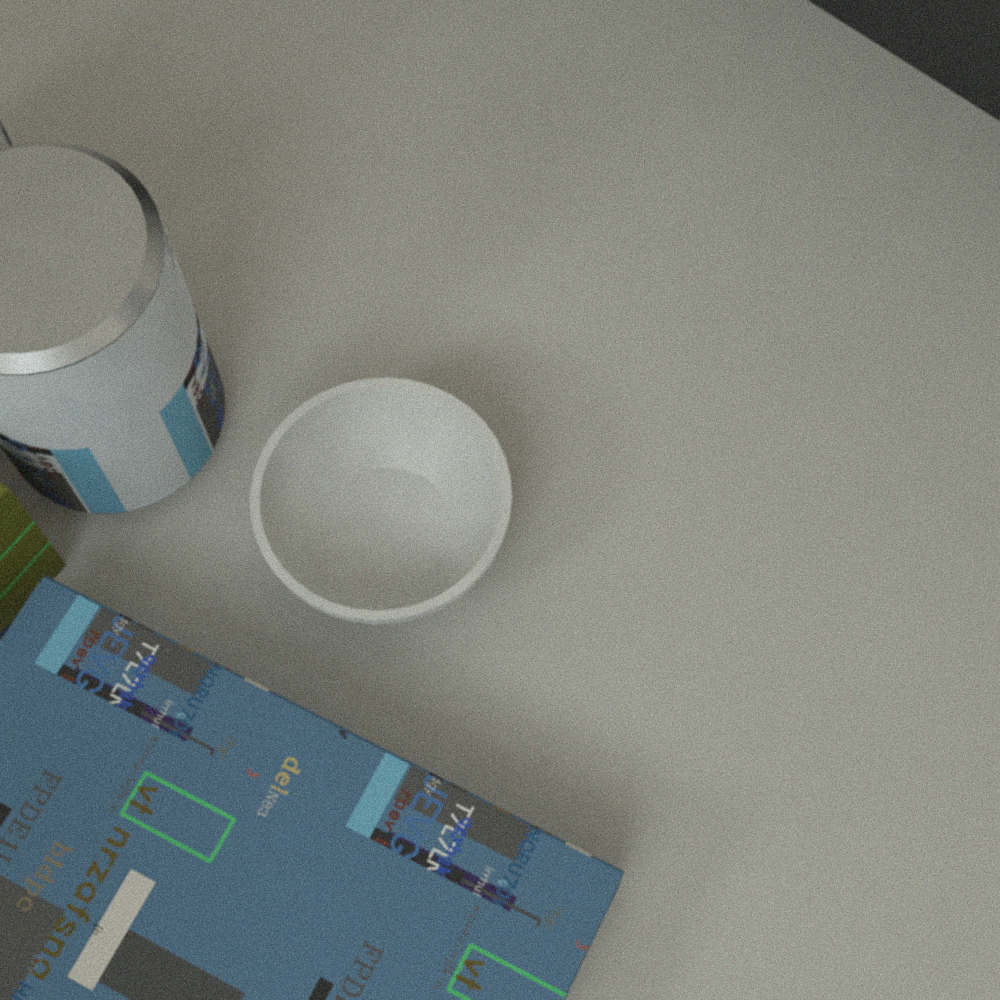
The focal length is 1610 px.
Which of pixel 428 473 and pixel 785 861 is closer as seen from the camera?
pixel 785 861

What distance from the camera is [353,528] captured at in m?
0.525

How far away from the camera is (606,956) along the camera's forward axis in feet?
1.565

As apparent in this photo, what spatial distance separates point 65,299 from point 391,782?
16.3 cm

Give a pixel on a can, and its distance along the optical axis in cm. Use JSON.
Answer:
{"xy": [97, 337], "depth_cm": 43.4}

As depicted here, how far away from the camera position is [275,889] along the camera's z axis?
0.453 metres

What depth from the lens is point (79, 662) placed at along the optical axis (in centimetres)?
47.9

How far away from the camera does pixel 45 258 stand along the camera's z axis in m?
0.442

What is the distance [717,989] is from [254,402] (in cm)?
24.1

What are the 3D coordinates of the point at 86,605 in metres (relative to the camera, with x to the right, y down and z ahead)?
(-0.124, 0.032, 0.485)

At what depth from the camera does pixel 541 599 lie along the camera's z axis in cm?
51.9

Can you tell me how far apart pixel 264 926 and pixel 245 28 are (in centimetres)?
33.6

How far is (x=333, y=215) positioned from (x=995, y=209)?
0.235m

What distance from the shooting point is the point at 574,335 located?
21.86 inches

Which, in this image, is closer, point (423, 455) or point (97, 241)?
point (97, 241)

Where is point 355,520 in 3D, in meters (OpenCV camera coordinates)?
(-0.047, 0.007, 0.526)

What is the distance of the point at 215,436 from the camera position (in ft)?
1.746

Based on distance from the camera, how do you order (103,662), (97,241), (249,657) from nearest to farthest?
1. (97,241)
2. (103,662)
3. (249,657)
